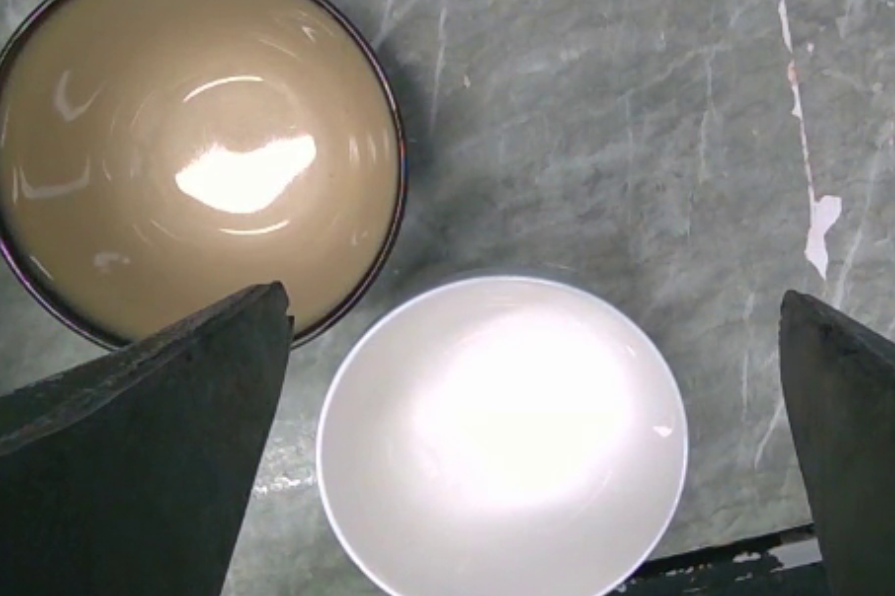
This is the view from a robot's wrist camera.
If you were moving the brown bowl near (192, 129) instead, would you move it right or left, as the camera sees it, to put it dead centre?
right
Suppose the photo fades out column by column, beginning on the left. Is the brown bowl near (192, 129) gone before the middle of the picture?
yes
